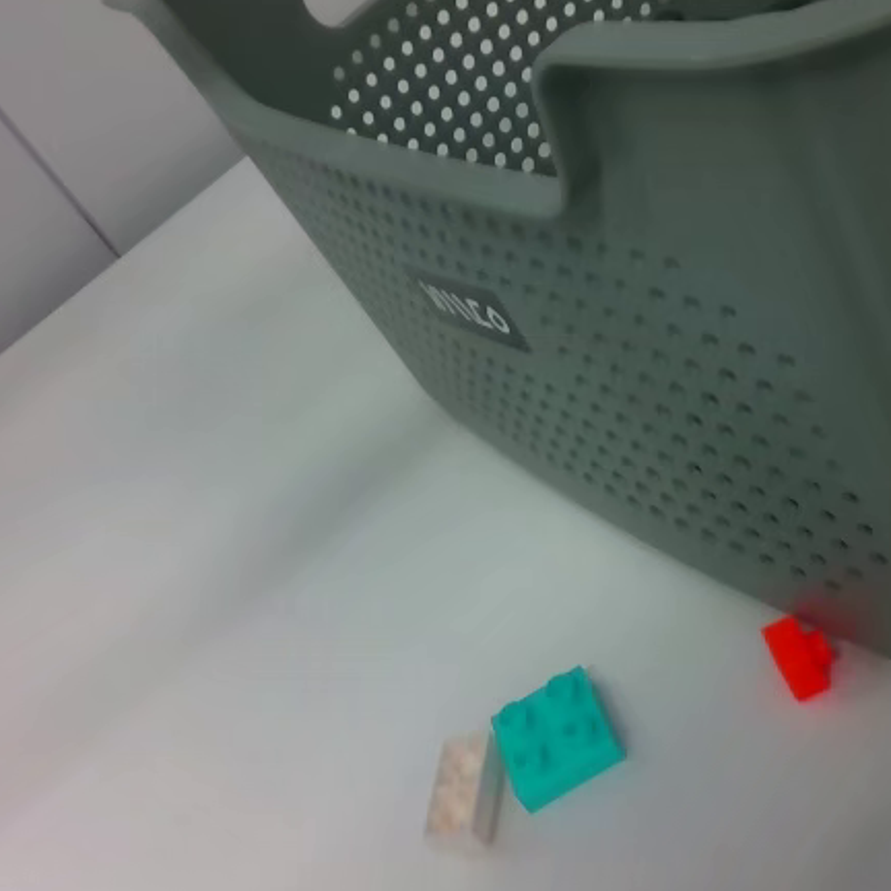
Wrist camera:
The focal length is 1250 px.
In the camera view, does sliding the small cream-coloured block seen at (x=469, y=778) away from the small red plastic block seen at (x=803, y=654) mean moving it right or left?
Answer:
left
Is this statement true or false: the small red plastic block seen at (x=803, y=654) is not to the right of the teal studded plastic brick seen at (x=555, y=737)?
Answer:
false
